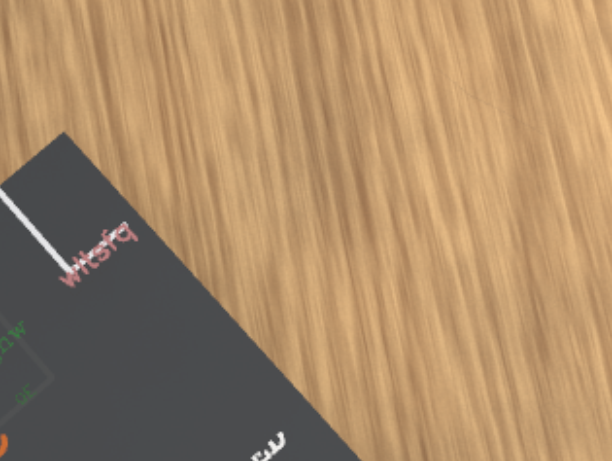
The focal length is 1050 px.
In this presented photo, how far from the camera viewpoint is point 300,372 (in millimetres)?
281

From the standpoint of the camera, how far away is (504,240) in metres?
0.289

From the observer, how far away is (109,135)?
0.984ft

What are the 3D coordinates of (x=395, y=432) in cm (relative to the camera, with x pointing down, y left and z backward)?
(5.4, -2.4, -27.6)

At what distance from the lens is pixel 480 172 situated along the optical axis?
0.294 meters

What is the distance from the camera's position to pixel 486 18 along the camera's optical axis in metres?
0.306

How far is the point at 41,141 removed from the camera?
11.80 inches

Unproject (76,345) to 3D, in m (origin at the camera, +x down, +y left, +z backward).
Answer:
(0.028, 0.056, -0.253)

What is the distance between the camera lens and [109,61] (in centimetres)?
30.6

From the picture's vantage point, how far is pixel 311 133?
11.75 inches
